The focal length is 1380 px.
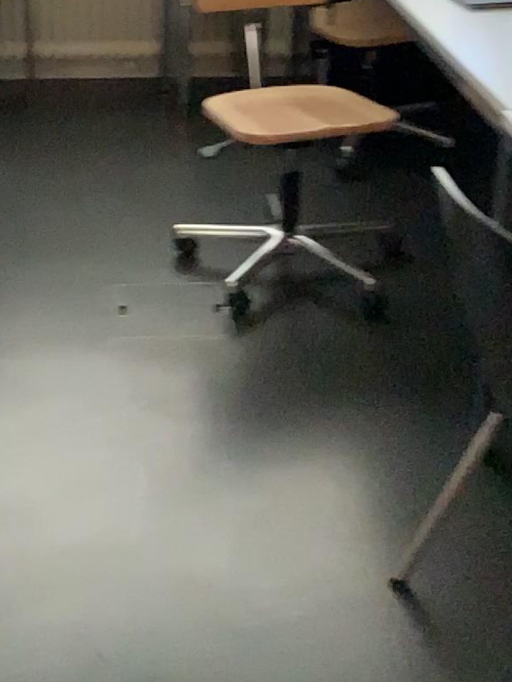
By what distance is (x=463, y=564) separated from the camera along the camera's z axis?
2558mm

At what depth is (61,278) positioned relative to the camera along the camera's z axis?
3502 mm

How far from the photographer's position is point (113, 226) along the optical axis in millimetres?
3789

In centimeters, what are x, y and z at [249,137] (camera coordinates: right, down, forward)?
(-1, -48, 326)

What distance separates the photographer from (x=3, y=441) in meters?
2.85

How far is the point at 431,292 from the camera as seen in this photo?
3519mm

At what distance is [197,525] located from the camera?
2641 millimetres

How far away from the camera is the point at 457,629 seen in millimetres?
2406

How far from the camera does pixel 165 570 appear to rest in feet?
8.27

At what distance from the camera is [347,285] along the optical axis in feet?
11.5
